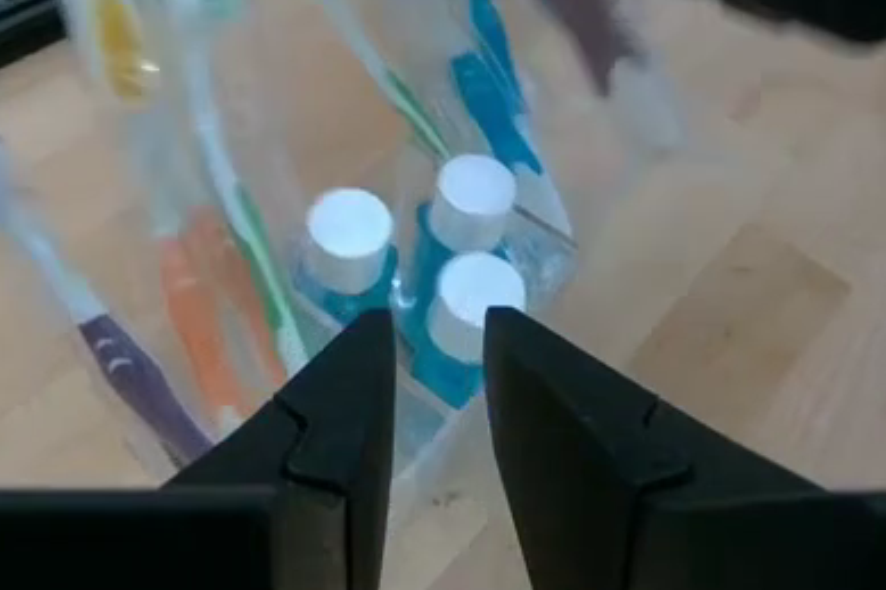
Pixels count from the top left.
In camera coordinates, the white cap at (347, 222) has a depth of 7.9 inches.
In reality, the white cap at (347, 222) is 0.8 inches wide.
